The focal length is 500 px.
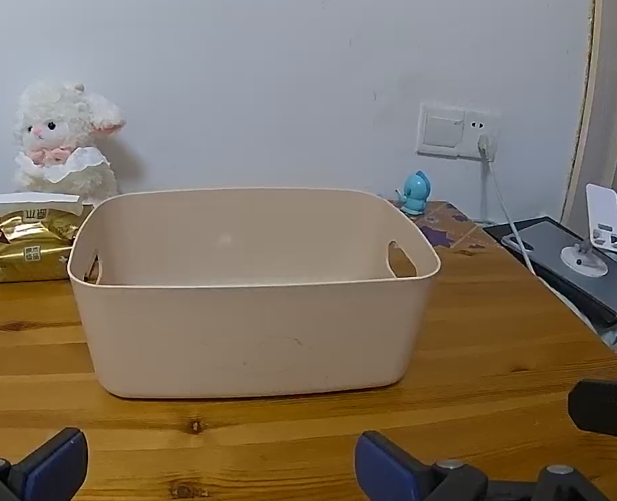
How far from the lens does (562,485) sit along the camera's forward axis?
0.08 meters

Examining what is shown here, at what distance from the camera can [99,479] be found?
310 millimetres

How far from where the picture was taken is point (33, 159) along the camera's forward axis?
0.60m

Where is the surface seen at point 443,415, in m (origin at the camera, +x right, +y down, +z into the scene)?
(0.120, 0.137, 0.407)

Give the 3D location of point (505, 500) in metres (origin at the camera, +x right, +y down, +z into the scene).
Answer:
(0.042, 0.048, 0.087)

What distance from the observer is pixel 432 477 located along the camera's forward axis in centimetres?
10.4

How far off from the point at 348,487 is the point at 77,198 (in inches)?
16.98

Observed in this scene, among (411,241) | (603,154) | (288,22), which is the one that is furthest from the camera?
(603,154)

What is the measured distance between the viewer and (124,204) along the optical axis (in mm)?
487

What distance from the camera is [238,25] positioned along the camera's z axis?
2.327 feet

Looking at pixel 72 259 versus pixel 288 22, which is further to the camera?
pixel 288 22

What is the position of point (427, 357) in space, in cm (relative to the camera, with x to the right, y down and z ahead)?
(12.0, 10.2, 48.1)

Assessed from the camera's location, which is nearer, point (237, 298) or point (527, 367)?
point (237, 298)

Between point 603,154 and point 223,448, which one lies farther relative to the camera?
point 603,154

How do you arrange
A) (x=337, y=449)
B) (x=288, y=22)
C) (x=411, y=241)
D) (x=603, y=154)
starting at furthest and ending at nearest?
(x=603, y=154), (x=288, y=22), (x=411, y=241), (x=337, y=449)

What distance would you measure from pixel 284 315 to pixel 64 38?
1.893 feet

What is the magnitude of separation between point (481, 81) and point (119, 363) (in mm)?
787

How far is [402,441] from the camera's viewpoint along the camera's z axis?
0.38m

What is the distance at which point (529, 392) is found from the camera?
1.453 feet

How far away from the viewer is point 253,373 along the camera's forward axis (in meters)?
0.38

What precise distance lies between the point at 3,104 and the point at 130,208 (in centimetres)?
37.6

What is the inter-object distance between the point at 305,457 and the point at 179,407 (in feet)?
0.37

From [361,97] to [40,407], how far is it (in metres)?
0.67
